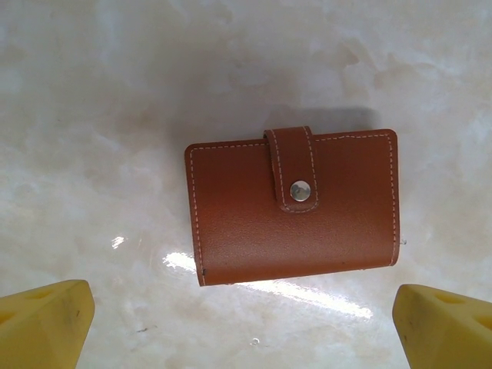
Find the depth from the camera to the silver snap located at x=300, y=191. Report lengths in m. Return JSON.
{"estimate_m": 0.14}
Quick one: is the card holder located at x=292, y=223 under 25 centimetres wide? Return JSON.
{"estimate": true}
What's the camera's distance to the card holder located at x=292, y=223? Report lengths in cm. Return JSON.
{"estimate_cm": 15}
